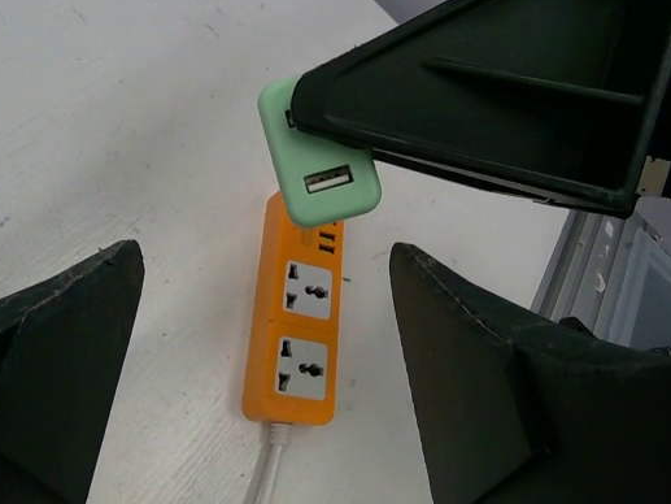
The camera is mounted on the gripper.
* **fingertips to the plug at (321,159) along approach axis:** 1cm
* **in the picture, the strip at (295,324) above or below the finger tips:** Below
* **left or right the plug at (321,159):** Right
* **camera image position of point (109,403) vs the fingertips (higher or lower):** Lower
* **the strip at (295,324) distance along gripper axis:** 6cm
